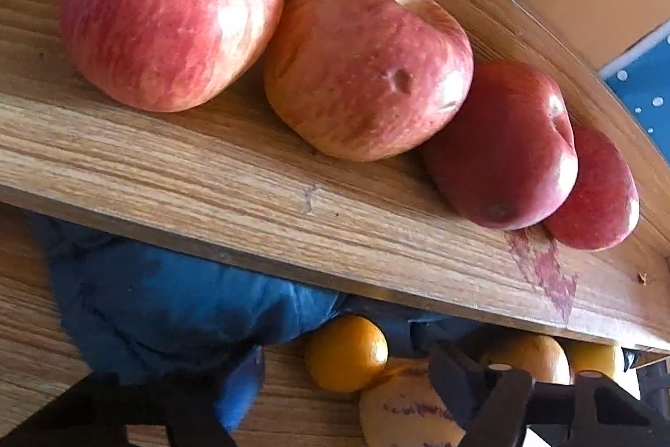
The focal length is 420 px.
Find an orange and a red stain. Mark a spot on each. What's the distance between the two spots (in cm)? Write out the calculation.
Orange: pixel (345, 355), depth ~ 16.6 cm
Red stain: pixel (535, 254), depth ~ 19.6 cm
Gap in the image plane ~ 10.4 cm
Depth gap = 19.6 - 16.6 = 3.0 cm
Total distance = sqrt(gap in the image plane**2 + depth gap**2) = sqrt(10.4**2 + 3.0**2) = 10.8 cm
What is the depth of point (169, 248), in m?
0.113
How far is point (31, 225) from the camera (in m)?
0.119
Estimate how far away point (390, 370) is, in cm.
17.0
